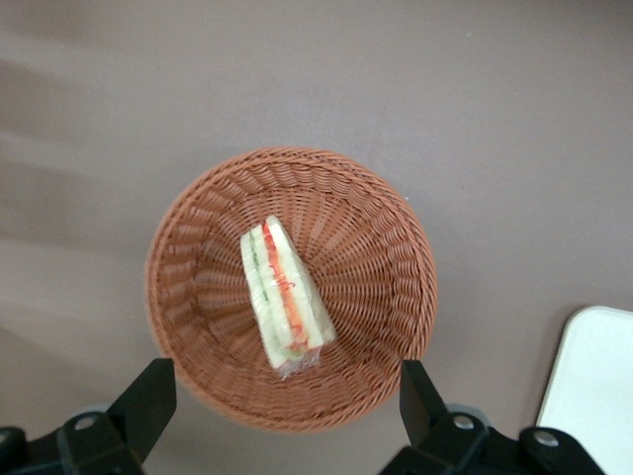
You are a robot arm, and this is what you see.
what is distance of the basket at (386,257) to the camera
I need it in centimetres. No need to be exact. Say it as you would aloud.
forty-two centimetres
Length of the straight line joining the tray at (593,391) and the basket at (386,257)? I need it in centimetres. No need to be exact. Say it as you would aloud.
twenty-nine centimetres
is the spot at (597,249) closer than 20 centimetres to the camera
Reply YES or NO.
NO
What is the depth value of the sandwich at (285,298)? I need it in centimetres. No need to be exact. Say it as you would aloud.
thirty-four centimetres
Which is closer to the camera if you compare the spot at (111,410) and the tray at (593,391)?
the spot at (111,410)
